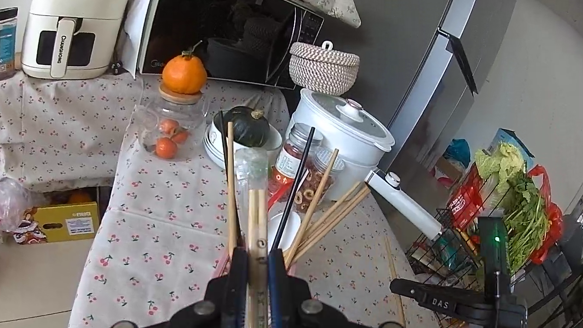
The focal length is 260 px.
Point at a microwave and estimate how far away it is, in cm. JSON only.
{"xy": [243, 24], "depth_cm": 51.6}
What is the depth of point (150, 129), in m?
0.440
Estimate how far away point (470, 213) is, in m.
0.466
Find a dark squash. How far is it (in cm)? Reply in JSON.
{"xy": [250, 125], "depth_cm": 49.7}
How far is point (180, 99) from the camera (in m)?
0.430
